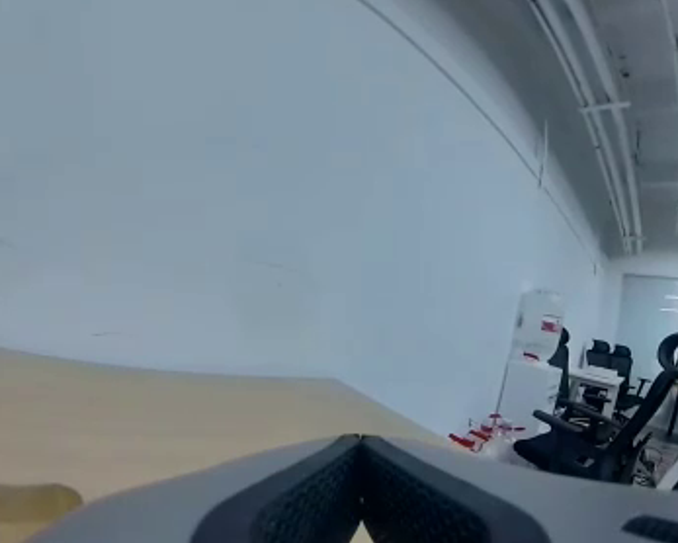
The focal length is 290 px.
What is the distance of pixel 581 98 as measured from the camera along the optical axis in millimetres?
1593

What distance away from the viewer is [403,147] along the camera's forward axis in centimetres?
107.6

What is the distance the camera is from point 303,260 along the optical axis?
0.861 metres

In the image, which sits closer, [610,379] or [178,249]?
[178,249]

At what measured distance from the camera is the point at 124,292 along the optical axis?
605mm

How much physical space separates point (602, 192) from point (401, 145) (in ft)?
13.567

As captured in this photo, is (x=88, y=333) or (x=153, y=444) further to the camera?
(x=88, y=333)

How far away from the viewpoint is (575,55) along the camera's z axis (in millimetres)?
1321

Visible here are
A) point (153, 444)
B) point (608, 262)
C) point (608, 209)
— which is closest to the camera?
point (153, 444)

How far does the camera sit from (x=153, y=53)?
599 millimetres

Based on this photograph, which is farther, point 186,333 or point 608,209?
point 608,209

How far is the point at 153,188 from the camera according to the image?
636mm

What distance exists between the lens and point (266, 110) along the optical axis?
78.0 centimetres

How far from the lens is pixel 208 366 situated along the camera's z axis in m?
0.709

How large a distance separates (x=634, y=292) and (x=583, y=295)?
2.231 m

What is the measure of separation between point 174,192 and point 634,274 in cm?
617.4

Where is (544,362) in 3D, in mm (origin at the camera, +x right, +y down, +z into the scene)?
(1290, 562, 1564)

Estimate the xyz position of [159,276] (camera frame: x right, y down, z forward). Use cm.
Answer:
(-42.6, 0.7, 65.0)

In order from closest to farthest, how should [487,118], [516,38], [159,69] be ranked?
[159,69] → [487,118] → [516,38]

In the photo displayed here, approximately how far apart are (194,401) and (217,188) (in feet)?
1.655

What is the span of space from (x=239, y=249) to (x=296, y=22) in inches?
29.69

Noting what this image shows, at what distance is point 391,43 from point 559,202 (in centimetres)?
206.8

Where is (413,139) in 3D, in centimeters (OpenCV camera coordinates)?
(28.8, -52.8, 110.7)
